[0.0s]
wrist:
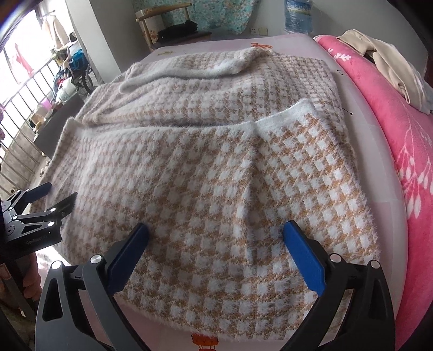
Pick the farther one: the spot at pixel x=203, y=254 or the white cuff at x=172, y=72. white cuff at x=172, y=72
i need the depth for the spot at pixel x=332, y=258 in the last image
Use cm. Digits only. 6.2
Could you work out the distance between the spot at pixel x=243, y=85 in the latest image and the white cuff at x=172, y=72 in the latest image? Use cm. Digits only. 10.3
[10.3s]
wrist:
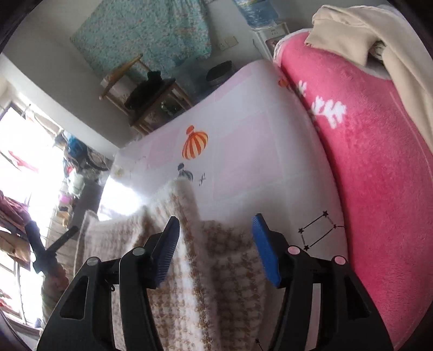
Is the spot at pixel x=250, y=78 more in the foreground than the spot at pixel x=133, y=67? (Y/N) Y.
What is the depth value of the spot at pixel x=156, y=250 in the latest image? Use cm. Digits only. 7.8
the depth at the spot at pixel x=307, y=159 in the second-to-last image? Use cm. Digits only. 12.0
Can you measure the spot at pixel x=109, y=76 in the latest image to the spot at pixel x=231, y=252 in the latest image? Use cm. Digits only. 161.5
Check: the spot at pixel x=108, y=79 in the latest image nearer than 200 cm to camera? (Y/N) Y.
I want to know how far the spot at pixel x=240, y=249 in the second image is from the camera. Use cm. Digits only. 13.6
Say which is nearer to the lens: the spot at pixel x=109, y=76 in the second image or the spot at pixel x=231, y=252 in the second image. spot at pixel x=231, y=252 in the second image
